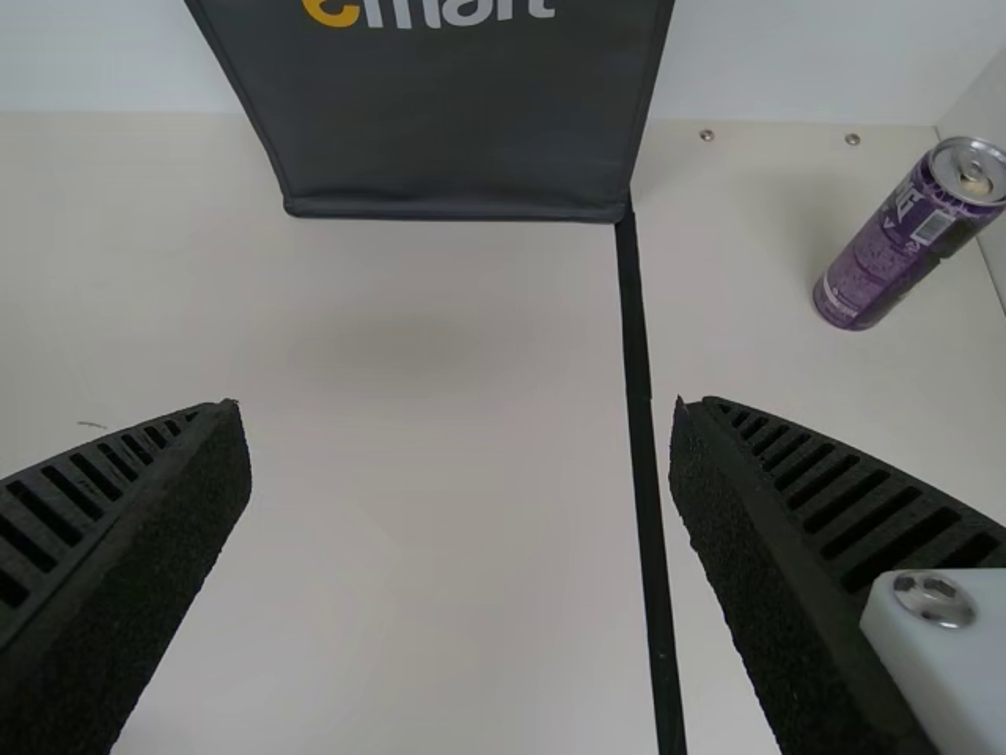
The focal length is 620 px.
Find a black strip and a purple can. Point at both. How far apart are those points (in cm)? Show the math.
Black strip: pixel (668, 711), depth ≈ 38.2 cm
Purple can: pixel (951, 195), depth ≈ 36.9 cm
Gap in the image plane ≈ 35.9 cm
Depth gap = 38.2 - 36.9 = 1.3 cm
Distance = √(gap in the image plane² + depth gap²) = √(35.9² + 1.3²) = 35.9 cm
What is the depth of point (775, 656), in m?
0.074
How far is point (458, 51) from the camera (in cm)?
38.7
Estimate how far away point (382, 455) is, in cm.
44.6
